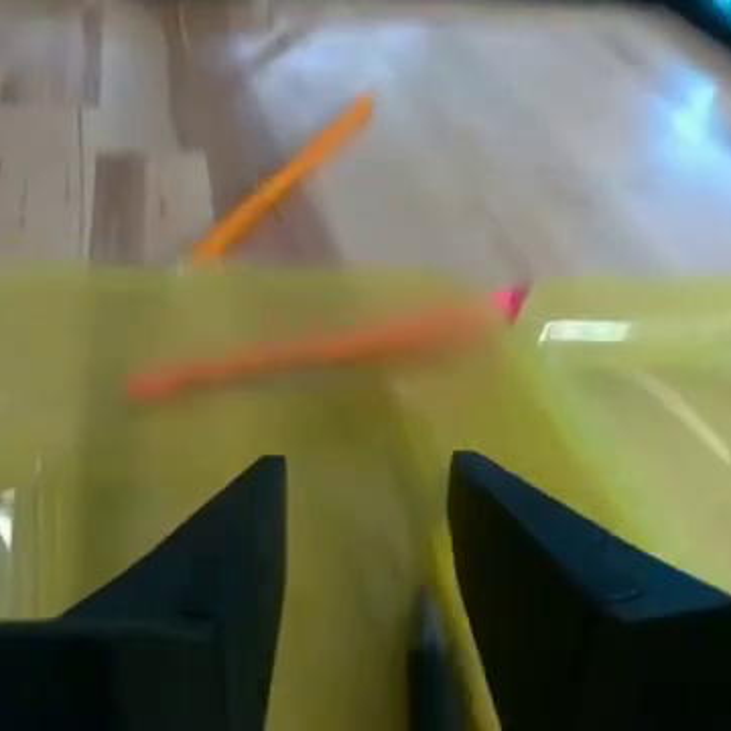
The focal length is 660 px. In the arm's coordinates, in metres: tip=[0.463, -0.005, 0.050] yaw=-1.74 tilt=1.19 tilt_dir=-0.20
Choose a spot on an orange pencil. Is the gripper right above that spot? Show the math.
Orange pencil: pixel (433, 331)
Spot straight below the gripper: (333, 622)
Gap right in the image ≈ 0.035 m
Gap up in the image ≈ 0.096 m
Image right, in the arm's axes = (cos(yaw), sin(yaw)) = (cos(-1.74), sin(-1.74)) = (-0.168, -0.986)
Image up, in the arm's axes = (-sin(yaw), cos(yaw)) = (0.986, -0.168)
Move = gap right × image right + gap up × image up = 0.035 × (-0.168, -0.986) + 0.096 × (0.986, -0.168) = (0.089, -0.051) m
New position = tip + move = (0.463, -0.005) + (0.089, -0.051) = (0.552, -0.056) m
Distance to move = √(0.089² + (-0.051)²) = 0.103 m
Lined up (within 0.02 m)? 0.103 ≥ 0.02, so no
